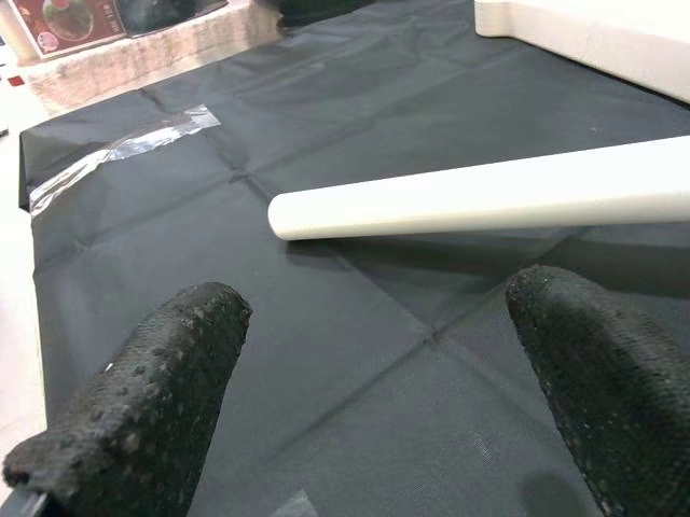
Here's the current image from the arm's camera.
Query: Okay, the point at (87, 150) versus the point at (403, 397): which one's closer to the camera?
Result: The point at (403, 397).
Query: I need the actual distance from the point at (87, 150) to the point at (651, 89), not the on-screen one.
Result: 470 millimetres.
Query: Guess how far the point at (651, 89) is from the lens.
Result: 303 millimetres.
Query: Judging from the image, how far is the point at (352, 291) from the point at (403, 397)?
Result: 61 millimetres.
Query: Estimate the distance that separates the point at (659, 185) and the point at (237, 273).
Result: 187 millimetres.
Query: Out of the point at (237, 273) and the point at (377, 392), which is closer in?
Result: The point at (377, 392).
